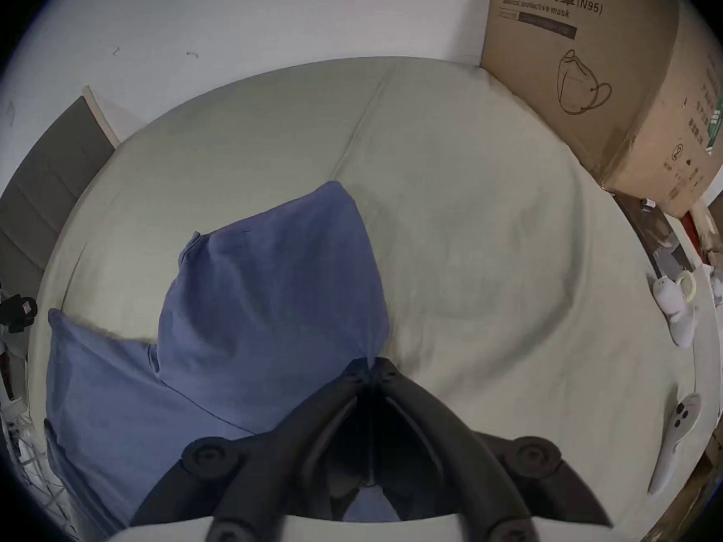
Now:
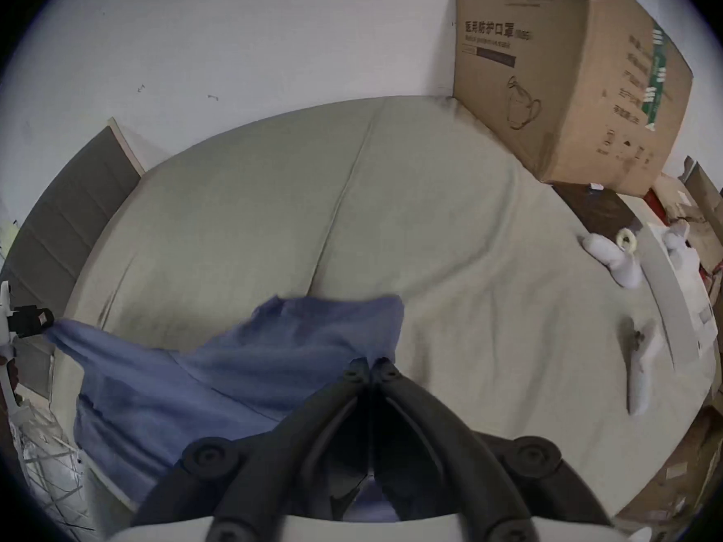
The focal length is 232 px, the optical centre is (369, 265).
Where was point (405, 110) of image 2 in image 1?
[426, 72]
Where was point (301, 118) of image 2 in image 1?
[292, 76]
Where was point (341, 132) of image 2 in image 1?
[340, 89]
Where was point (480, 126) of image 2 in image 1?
[520, 103]
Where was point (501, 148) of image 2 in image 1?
[552, 134]
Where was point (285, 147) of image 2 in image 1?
[264, 107]
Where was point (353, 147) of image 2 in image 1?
[355, 108]
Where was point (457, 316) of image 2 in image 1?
[513, 426]
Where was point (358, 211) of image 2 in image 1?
[356, 209]
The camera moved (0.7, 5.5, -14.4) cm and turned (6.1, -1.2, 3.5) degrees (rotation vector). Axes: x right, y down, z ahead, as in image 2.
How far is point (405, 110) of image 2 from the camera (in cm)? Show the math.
In image 1: (426, 72)
Lens distortion: too large to triangulate
Depth ≈ 60.0 cm
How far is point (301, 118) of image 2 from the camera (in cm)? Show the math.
In image 1: (292, 76)
Lens distortion: too large to triangulate
Depth ≈ 64.4 cm
